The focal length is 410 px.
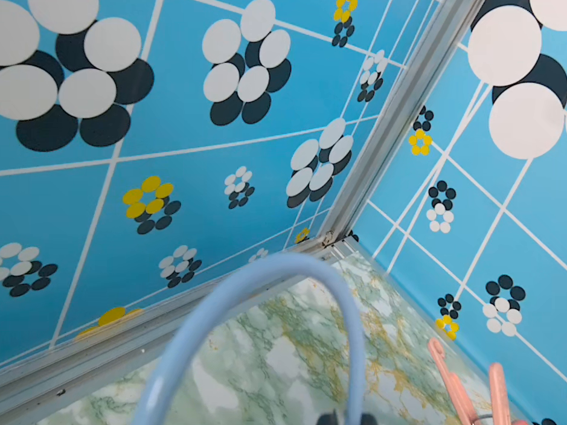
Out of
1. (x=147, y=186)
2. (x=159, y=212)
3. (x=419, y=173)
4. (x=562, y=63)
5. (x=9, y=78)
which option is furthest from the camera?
(x=419, y=173)

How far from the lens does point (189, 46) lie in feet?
1.050

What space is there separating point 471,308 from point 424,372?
0.132m

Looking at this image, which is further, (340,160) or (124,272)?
(340,160)

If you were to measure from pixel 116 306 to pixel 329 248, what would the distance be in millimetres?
329

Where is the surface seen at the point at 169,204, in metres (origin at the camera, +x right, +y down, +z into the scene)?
(-0.108, -0.008, 0.423)

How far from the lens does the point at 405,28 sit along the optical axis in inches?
19.14

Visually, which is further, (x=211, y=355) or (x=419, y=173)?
(x=419, y=173)

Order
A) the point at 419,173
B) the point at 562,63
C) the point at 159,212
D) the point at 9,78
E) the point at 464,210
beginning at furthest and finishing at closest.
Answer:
the point at 419,173 > the point at 464,210 > the point at 562,63 > the point at 159,212 > the point at 9,78

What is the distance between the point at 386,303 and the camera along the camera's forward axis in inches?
23.61

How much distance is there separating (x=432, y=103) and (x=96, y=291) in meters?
0.478

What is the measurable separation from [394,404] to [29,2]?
487mm

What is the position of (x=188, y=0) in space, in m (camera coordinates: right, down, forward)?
(-0.064, -0.140, 0.295)

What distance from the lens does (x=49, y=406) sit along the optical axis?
0.379m

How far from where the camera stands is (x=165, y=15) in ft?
0.960

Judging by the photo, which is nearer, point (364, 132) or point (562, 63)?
point (562, 63)

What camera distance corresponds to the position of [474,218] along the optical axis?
55.6 centimetres

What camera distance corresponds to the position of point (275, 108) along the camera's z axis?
42.9 cm

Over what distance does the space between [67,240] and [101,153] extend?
3.28 inches

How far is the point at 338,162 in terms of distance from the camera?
23.79 inches

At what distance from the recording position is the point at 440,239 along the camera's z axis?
23.60 inches

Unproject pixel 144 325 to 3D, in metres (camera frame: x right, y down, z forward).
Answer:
(-0.149, 0.116, 0.475)

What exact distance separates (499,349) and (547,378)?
7.1 cm
